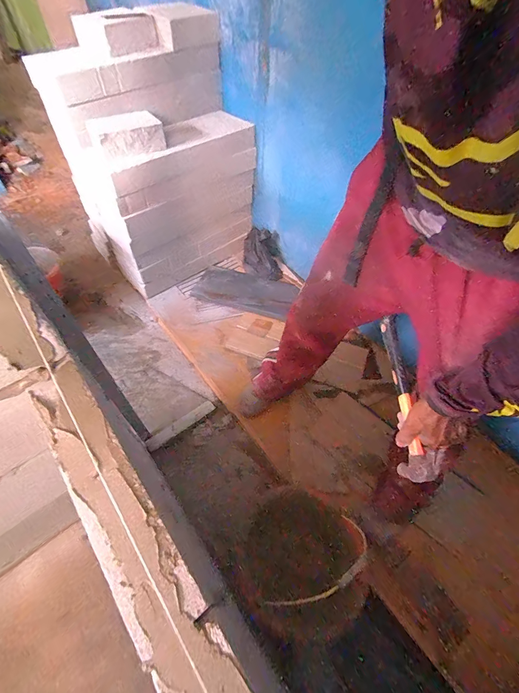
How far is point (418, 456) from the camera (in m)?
0.565
